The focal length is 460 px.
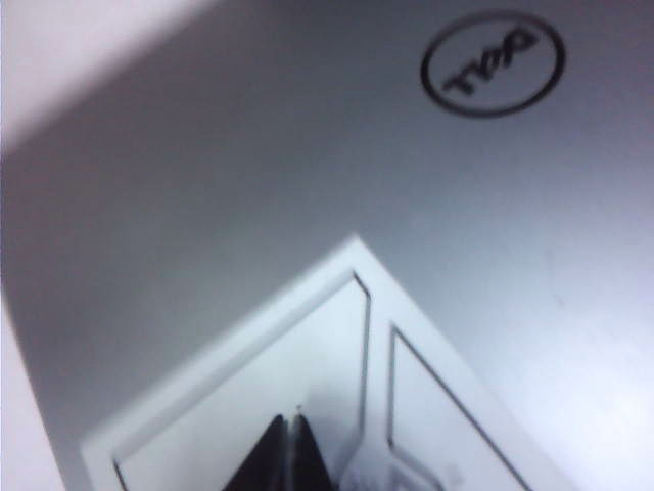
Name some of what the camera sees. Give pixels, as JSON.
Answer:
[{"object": "round Dell logo", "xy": [493, 62]}, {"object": "white corner sticker", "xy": [307, 378]}]

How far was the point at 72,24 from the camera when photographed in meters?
0.198

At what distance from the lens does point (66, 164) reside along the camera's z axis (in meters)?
0.185

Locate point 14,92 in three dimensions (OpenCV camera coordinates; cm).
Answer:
(-13.6, -6.5, 19.7)

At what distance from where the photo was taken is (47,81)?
0.198 m

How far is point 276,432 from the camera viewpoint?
89 millimetres

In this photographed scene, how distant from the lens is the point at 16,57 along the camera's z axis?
0.196 meters

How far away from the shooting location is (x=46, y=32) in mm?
197

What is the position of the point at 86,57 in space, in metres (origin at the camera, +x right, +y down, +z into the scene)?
(-0.106, -0.081, 0.199)

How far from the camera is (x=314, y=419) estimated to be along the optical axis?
0.136 m

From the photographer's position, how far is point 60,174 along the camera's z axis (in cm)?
18.4
